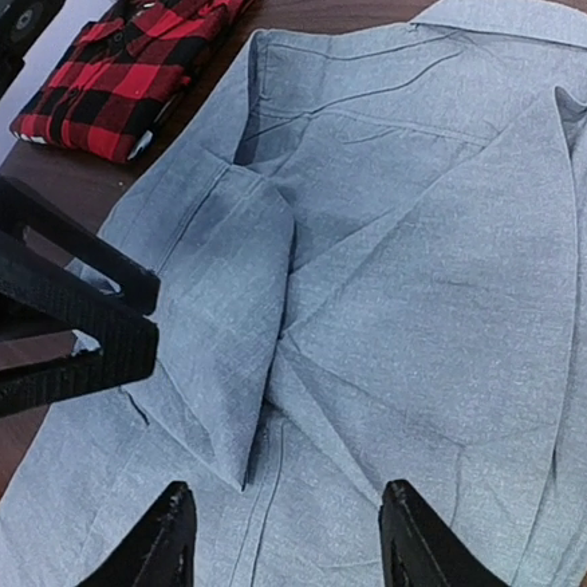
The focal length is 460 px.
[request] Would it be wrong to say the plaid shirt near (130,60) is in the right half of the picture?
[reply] Yes.
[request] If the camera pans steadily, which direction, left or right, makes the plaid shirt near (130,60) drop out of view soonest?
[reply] Right.
